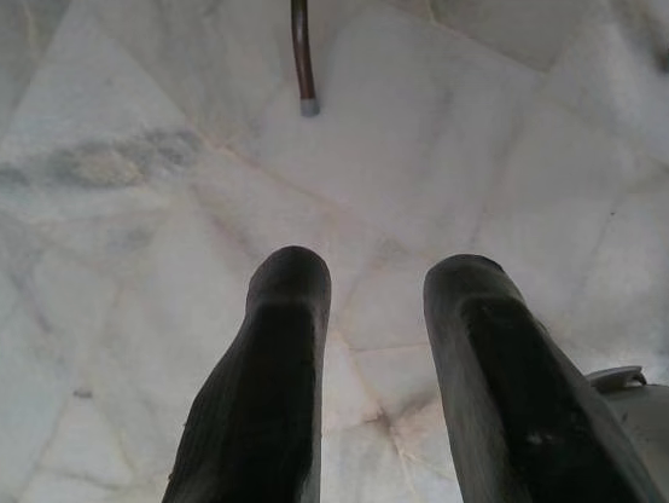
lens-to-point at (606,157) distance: 24 inches
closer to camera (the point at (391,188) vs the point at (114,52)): The point at (391,188)
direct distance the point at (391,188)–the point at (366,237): 3 inches
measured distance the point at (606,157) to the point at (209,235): 21 inches
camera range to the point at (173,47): 29 inches
